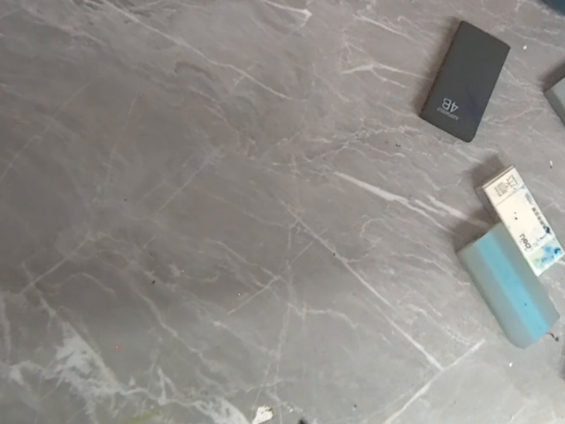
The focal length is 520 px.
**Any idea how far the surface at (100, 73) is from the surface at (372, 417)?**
165 mm.

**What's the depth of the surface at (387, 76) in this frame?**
221 mm.

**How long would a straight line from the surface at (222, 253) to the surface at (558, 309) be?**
142 mm.

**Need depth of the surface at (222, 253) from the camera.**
221 mm.

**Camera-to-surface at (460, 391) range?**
208 mm.

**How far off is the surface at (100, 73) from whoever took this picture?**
230 mm.

